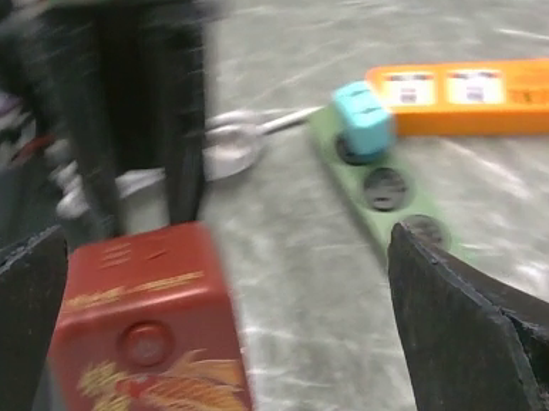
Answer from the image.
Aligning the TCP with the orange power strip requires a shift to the right.
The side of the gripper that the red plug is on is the left.
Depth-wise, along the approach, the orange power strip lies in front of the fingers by 23.4 cm.
